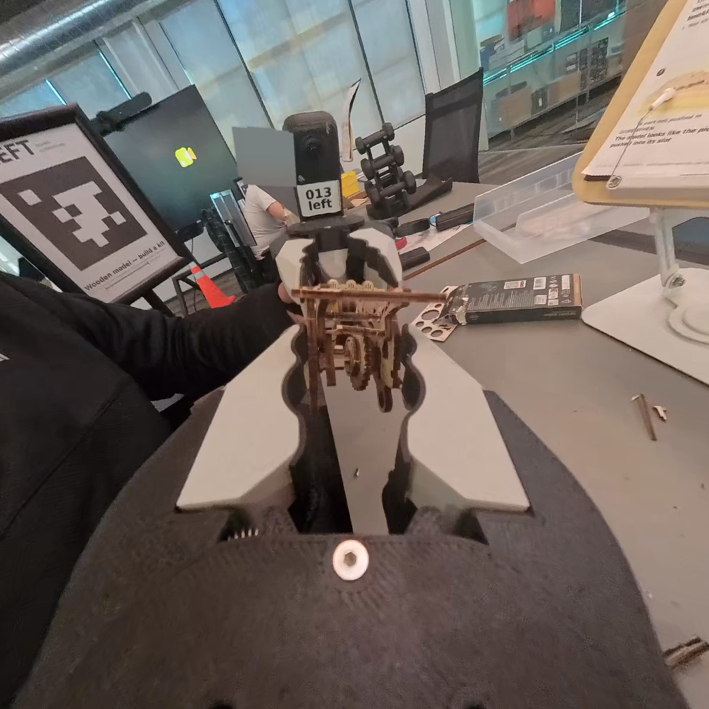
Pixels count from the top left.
The distance from the camera to point 45,173 is 0.51 meters.
The distance from the camera to point 95,99 is 3.70 meters.
The distance from the camera to point 65,65 is 3.50 meters.
